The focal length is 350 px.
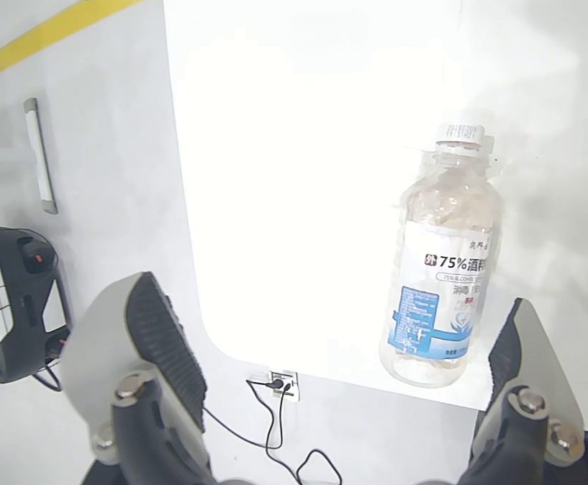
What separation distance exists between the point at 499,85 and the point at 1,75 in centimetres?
218.5

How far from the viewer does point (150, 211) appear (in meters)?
1.348

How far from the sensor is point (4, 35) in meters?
1.649

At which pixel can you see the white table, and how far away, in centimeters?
(292, 117), 31.4 centimeters

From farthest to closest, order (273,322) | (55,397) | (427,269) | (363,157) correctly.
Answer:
(55,397), (273,322), (363,157), (427,269)

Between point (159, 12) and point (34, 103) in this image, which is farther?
point (34, 103)

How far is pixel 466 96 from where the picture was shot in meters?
0.241

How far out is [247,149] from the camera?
0.343m

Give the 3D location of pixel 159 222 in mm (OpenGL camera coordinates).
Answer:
(-490, 70, -1336)

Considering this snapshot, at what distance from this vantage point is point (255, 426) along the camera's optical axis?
3.955 feet

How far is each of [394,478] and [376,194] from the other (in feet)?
3.454

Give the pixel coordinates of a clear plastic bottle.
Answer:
[440, 261]

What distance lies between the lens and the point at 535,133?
8.71 inches

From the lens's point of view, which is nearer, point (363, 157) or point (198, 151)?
point (363, 157)

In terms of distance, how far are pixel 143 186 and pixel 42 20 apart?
2.742 feet

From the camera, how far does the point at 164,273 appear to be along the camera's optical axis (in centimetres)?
136.5

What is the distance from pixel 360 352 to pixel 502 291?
138 mm

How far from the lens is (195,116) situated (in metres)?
0.368

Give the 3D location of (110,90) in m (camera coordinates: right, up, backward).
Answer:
(-0.657, 0.544, -1.355)
